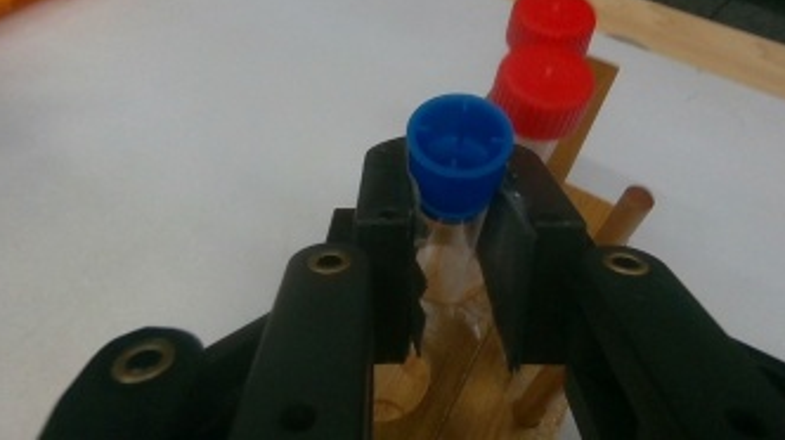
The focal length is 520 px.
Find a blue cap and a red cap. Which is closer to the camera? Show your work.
Blue cap: pixel (462, 143), depth ≈ 7.1 cm
Red cap: pixel (545, 81), depth ≈ 10.8 cm
Comparison: 7.1 < 10.8
Answer: blue cap
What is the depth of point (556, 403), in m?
0.15
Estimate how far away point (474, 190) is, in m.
0.07
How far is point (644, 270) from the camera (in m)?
0.07
